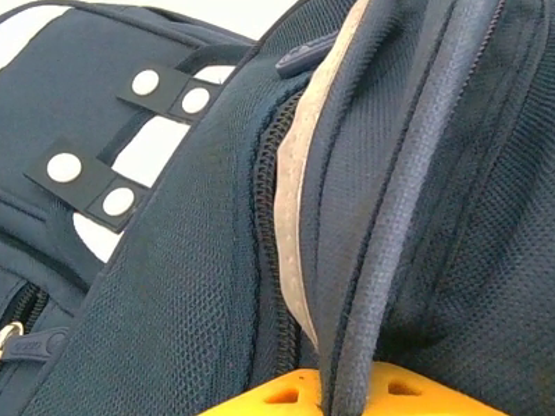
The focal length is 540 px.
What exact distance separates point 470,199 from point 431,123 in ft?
0.08

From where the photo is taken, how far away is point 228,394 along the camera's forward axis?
0.351ft

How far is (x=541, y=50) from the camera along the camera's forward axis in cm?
8.9

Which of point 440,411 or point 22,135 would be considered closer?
point 440,411

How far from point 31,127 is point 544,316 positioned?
0.924 feet

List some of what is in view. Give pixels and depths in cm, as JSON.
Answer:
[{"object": "bag", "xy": [466, 141], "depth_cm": 8.9}]

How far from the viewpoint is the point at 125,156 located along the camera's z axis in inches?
11.97

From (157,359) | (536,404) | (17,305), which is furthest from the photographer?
(17,305)

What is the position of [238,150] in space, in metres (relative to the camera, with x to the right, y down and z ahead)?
(-0.008, -0.012, 0.119)

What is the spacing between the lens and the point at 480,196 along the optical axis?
88 mm

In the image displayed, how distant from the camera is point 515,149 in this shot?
87mm

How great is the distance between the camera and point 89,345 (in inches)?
5.33

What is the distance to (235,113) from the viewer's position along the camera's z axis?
0.12m

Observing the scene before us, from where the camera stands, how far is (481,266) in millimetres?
84

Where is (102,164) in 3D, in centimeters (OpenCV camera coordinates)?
(-9.1, -2.3, 29.6)

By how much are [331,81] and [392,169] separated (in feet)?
0.10

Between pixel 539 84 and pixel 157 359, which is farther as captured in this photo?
pixel 157 359
